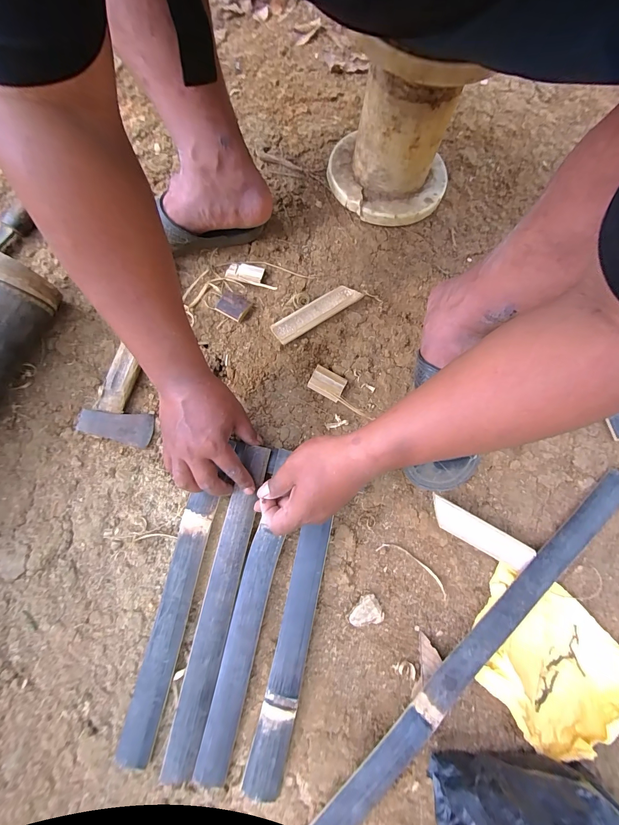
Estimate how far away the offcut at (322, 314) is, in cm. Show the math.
Opposite edges: (275, 337), (356, 290)
Real size ≈ 14.2 cm
Size in pixels = √((356 - 275)² + (337 - 290)²) = 94 px
Focal length ≈ 320 px
Distance from the camera = focal length × real size / size in pixels = 320 × 14.2 / 94 = 48.3 cm
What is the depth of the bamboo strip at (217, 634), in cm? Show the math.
Opposite edges: (258, 447), (173, 784)
Real size ≈ 40.2 cm
Size in pixels = √((258 - 173)² + (784 - 447)²) = 348 px
Distance from the camera = focal length × real size / size in pixels = 320 × 40.2 / 348 = 37.0 cm
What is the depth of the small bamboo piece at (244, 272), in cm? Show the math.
Opposite edges: (226, 269), (263, 277)
Real size ≈ 5.8 cm
Size in pixels = √((263 - 226)² + (277 - 269)²) = 38 px
Distance from the camera = focal length × real size / size in pixels = 320 × 5.8 / 38 = 48.8 cm
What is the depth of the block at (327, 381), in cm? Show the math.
Opposite edges: (311, 375), (343, 392)
Real size ≈ 5.2 cm
Size in pixels = √((343 - 311)² + (392 - 375)²) = 36 px
Distance from the camera = focal length × real size / size in pixels = 320 × 5.2 / 36 = 46.2 cm
